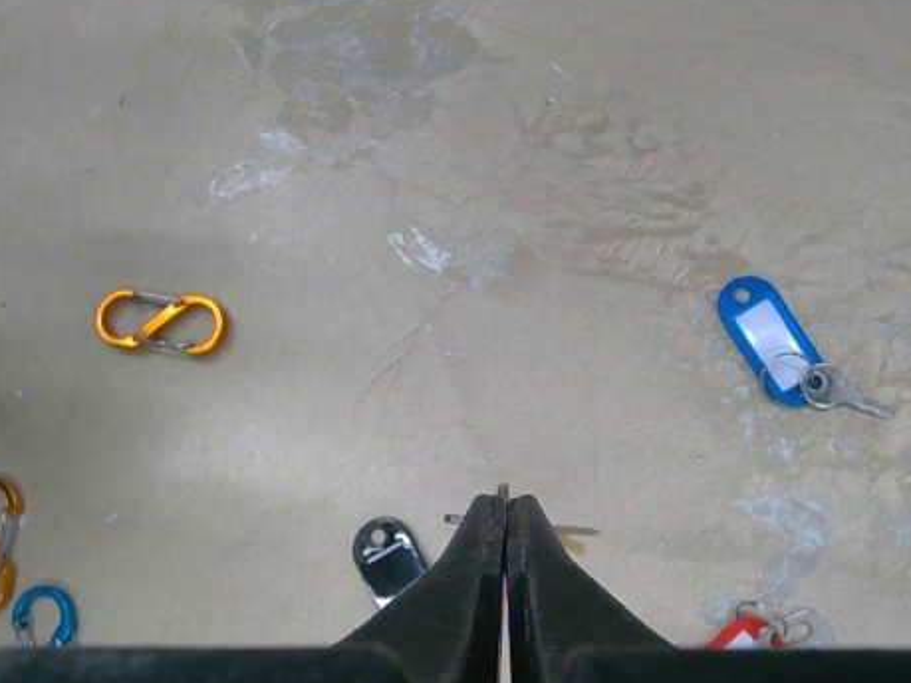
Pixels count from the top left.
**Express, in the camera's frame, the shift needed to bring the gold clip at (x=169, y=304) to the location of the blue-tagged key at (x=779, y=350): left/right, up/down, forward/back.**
219 mm to the right, 20 mm down and 30 mm back

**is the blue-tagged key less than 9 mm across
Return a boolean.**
false

